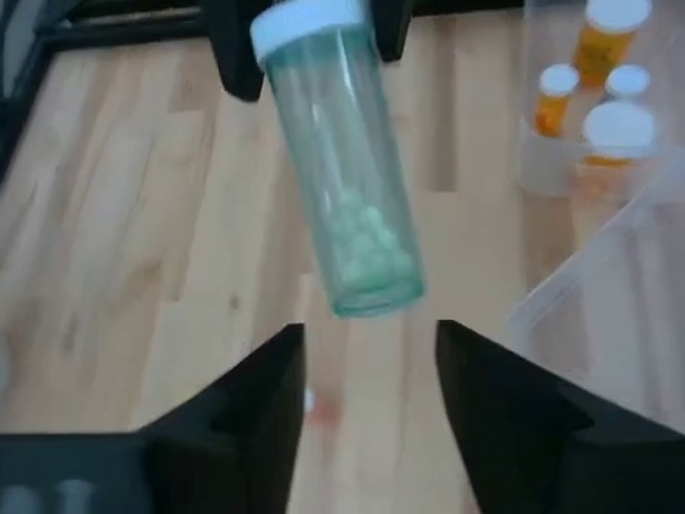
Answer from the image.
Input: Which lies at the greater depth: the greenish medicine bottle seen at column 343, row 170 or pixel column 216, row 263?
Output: Pixel column 216, row 263.
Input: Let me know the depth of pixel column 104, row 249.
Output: 44.5 cm.
